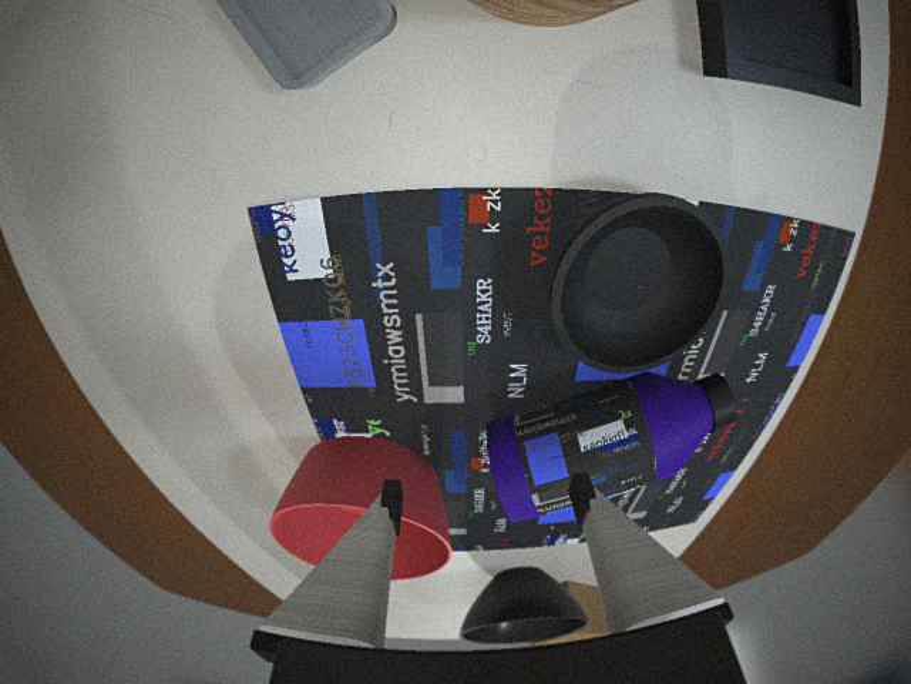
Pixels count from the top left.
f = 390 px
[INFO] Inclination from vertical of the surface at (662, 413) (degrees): 27
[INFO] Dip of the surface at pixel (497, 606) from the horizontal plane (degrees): 66
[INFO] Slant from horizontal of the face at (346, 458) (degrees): 79
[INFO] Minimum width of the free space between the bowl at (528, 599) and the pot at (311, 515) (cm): 11.5
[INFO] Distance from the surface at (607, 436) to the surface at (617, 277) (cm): 7.2
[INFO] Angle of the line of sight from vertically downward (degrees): 36
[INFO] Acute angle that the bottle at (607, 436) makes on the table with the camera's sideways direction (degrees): 22
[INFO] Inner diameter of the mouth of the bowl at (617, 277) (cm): 7.5
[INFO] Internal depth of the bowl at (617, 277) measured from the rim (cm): 2.1
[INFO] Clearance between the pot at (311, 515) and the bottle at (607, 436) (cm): 4.2
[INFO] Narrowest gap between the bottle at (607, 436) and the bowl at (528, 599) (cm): 16.6
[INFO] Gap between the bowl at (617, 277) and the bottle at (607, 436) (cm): 0.9
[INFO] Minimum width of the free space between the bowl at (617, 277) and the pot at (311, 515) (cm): 11.4
